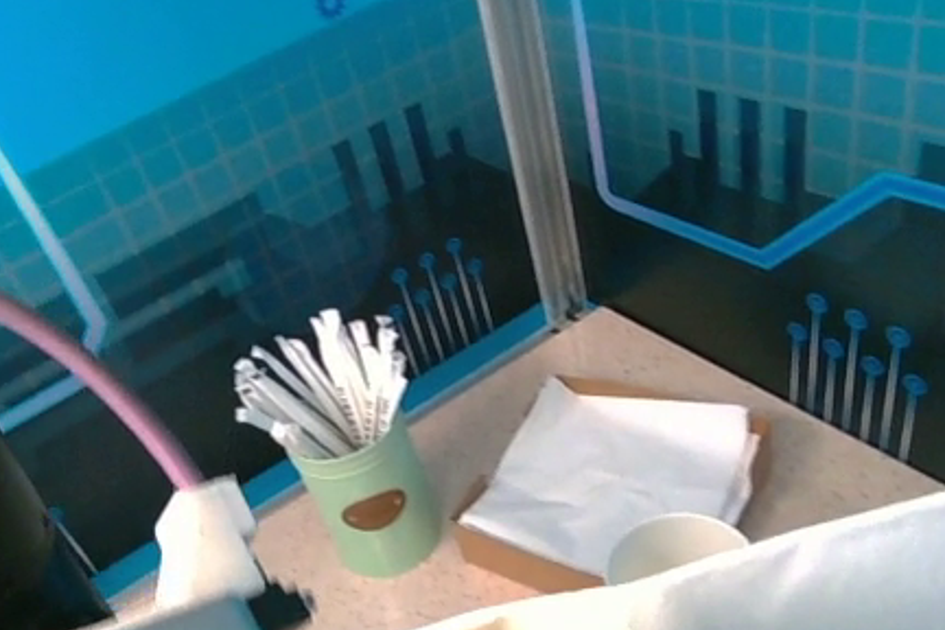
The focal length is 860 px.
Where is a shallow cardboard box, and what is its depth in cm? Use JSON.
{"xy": [482, 552], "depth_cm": 75.7}
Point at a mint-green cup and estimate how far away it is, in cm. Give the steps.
Position in the image: (377, 497)
Opposite edges: (326, 523), (427, 481)
Size in pixels = sqrt((427 - 326)^2 + (523 - 481)^2) = 109 px
Actual size: about 9.8 cm
Distance = focal length * actual size / size in pixels = 860 * 9.8 / 109 = 77.3 cm
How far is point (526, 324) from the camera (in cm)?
107.0
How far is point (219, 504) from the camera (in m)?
0.199
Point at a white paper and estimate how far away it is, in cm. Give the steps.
Position in the image: (596, 467)
Opposite edges: (499, 465), (743, 501)
Size in pixels = sqrt((743 - 499)^2 + (501 - 465)^2) = 247 px
Actual size: about 21.5 cm
Distance = focal length * actual size / size in pixels = 860 * 21.5 / 247 = 74.9 cm
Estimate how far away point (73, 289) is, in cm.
78.9
